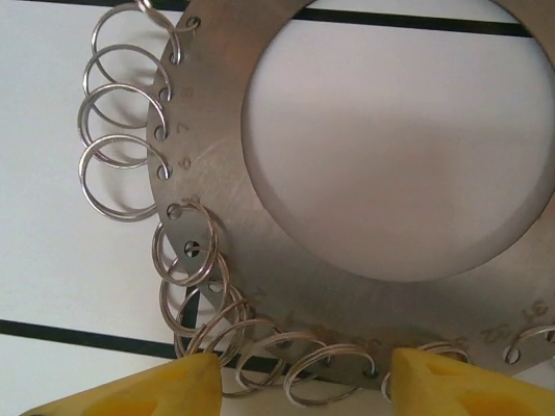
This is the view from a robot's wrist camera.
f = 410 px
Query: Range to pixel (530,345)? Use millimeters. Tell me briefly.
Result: The range from the camera to pixel (530,345) is 98 millimeters.
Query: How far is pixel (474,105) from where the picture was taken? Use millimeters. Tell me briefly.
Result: The depth of pixel (474,105) is 111 millimeters.
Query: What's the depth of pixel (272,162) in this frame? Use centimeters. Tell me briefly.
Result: In camera coordinates, pixel (272,162) has a depth of 11.5 centimeters.
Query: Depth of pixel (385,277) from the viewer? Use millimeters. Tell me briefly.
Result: From the viewpoint of this photo, pixel (385,277) is 107 millimeters away.
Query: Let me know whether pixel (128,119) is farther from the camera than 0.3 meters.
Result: no
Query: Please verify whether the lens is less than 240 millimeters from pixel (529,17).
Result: yes
